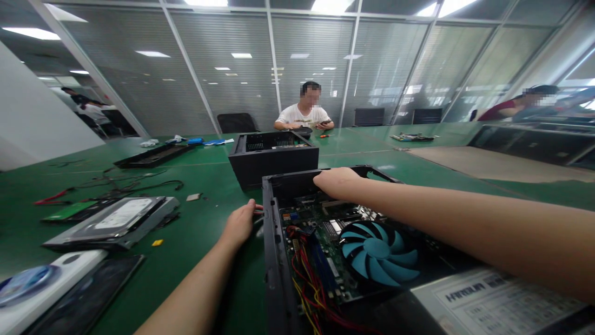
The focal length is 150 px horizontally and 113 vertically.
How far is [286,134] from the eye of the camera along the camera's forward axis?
775 millimetres

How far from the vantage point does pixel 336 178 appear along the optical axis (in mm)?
268

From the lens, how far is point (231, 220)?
0.301 meters

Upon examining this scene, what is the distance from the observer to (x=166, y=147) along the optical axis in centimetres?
99.7

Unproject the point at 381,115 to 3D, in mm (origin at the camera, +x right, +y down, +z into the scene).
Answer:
(1303, -1198, 2310)

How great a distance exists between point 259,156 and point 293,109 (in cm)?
136.1

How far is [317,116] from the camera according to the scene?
158.3 cm

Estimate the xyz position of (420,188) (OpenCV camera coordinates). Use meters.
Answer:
(0.157, 0.028, 0.188)

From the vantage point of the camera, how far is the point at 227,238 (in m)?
0.267

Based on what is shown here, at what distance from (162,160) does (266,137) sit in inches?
24.24

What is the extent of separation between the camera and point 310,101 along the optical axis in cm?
147.6

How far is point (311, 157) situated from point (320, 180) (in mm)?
199

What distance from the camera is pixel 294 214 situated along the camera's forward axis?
1.252 ft

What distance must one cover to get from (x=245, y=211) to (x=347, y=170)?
0.238 metres

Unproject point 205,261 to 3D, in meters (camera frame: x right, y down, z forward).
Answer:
(-0.153, 0.192, 0.236)

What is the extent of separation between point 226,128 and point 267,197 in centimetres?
260.6

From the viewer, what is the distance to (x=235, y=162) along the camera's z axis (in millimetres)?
437
